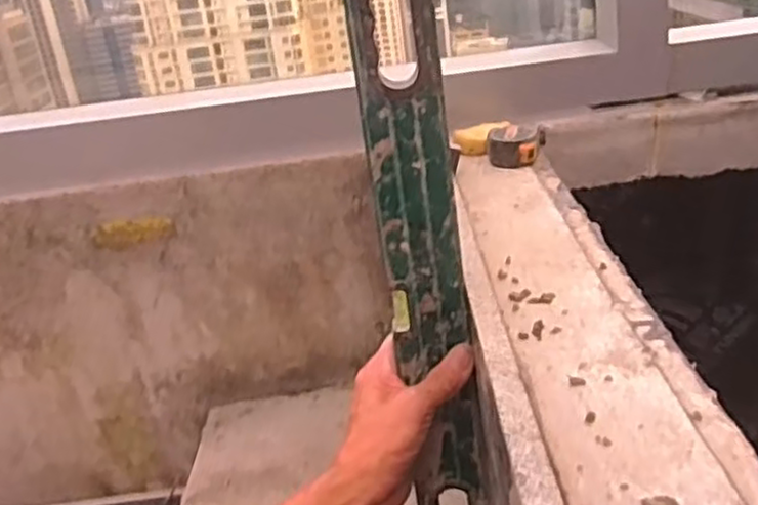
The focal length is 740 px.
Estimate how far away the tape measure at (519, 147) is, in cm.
103.0
